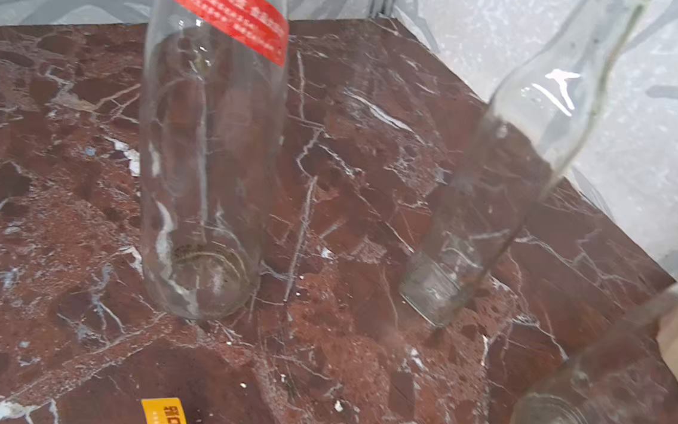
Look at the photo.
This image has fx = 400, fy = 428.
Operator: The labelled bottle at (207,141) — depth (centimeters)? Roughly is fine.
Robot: 22
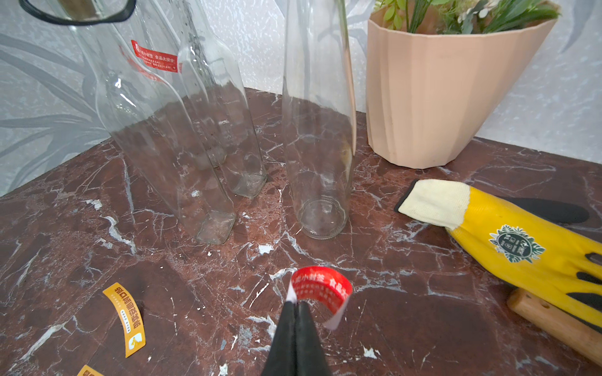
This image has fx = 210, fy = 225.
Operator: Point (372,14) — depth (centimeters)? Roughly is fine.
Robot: 30
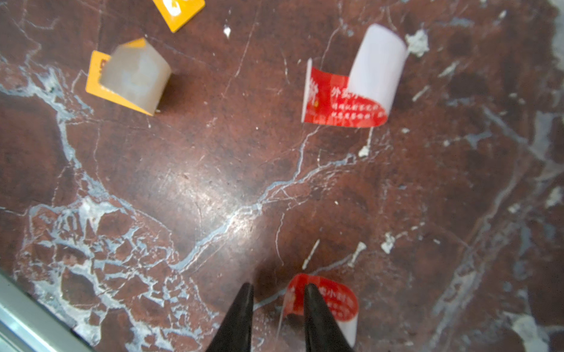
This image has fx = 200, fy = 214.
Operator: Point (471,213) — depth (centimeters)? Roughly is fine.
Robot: 9
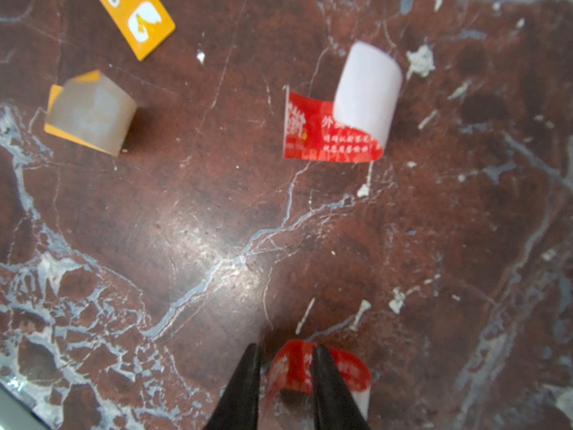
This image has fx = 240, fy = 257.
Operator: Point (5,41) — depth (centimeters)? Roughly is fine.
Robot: 11
